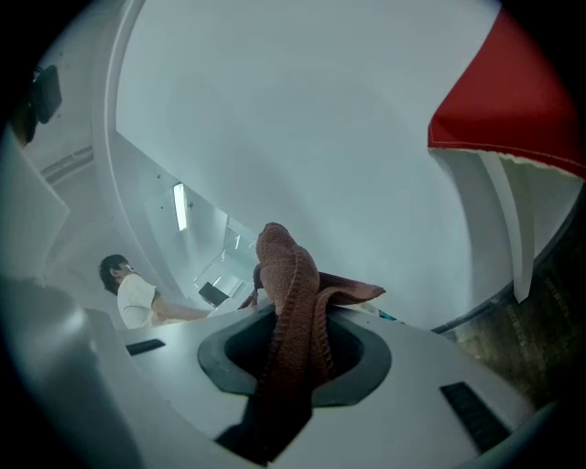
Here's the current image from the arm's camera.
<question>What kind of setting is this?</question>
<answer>An indoor room with pale walls</answer>
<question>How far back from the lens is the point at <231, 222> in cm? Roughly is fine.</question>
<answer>331 cm.</answer>
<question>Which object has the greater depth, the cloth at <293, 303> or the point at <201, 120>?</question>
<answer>The point at <201, 120>.</answer>
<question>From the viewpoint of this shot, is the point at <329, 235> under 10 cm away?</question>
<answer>No.</answer>
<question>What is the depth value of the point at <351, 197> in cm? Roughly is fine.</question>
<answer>24 cm.</answer>
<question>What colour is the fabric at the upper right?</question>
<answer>Red</answer>
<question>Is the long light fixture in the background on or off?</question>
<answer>The light appears to be on.</answer>
